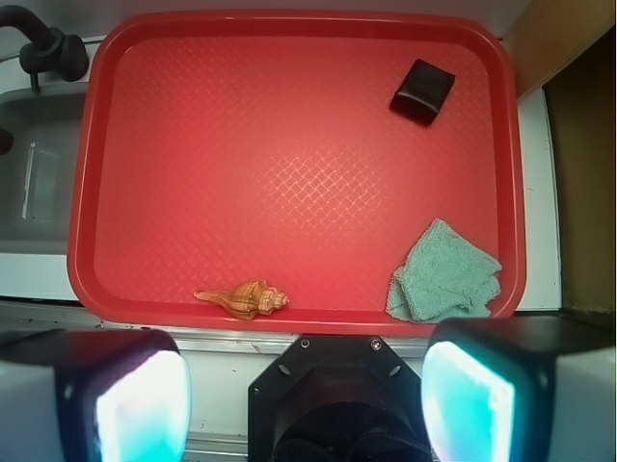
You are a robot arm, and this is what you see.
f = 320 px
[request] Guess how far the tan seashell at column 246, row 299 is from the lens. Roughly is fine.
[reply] 270 mm
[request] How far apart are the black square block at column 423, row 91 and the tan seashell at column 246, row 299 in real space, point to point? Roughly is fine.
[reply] 252 mm
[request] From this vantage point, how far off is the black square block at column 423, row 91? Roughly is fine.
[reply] 293 mm
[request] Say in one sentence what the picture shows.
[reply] The picture shows an overhead view of a red tray holding a seashell, a black block and a teal cloth, next to a grey sink.
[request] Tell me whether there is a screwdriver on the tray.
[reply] No, there is no screwdriver on the tray.
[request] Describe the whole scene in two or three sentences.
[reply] A red tray with a textured surface holds a small black block, a tan spiral seashell and a folded teal cloth. A grey sink with a dark faucet is on the left, and a wooden surface is at the upper right. Along the bottom edge are black gripper parts with two glowing white and aqua areas.
